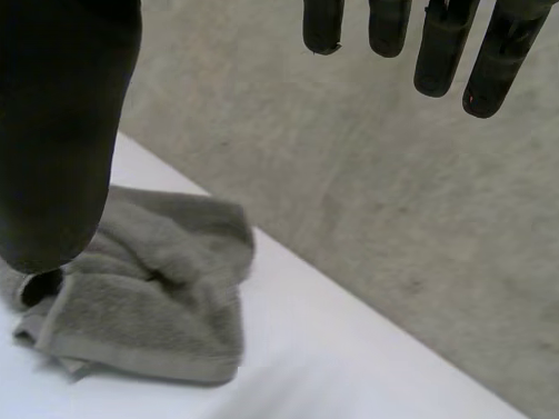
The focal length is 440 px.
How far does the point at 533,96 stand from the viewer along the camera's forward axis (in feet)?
1.926

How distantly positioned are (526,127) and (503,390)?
1.302 feet

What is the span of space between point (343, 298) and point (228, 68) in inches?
18.13

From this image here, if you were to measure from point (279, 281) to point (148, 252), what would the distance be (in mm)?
278

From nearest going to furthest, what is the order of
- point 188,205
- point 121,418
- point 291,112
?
point 121,418, point 188,205, point 291,112

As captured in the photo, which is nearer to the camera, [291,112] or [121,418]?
[121,418]

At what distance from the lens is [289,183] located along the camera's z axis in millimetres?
776

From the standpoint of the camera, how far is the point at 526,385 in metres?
0.633

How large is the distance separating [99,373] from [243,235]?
276 millimetres

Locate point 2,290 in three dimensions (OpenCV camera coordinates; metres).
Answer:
(-0.253, 0.074, 0.414)

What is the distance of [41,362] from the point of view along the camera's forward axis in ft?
1.191

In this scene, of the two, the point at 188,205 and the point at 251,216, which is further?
the point at 251,216

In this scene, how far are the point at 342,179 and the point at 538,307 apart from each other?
0.351 metres

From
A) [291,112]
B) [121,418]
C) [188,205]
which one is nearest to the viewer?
[121,418]

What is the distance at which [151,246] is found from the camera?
1.504ft

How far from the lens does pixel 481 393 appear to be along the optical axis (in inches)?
25.14

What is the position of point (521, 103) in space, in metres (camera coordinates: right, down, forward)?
(0.342, -0.149, 0.595)

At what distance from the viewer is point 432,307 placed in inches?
26.96

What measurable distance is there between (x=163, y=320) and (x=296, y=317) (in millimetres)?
252

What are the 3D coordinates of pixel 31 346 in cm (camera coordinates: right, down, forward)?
(-20.4, 11.3, 37.3)

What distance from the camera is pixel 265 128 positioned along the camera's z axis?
786 mm

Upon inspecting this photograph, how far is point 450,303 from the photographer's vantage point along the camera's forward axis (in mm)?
672

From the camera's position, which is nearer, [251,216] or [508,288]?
[508,288]
